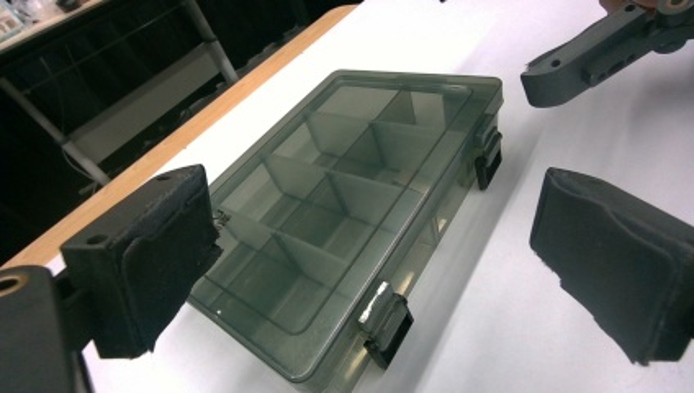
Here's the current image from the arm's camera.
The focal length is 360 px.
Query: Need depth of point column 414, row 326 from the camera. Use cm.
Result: 17.1
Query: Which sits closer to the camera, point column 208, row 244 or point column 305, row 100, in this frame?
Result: point column 208, row 244
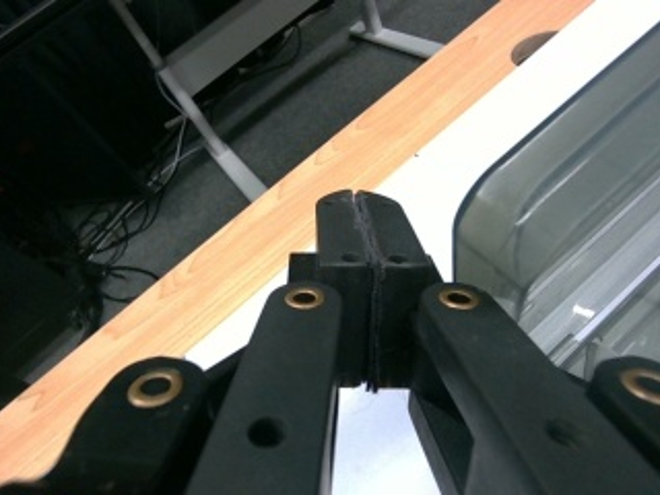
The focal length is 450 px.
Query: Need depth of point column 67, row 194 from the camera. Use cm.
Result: 158.0
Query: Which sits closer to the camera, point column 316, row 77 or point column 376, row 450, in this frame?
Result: point column 376, row 450
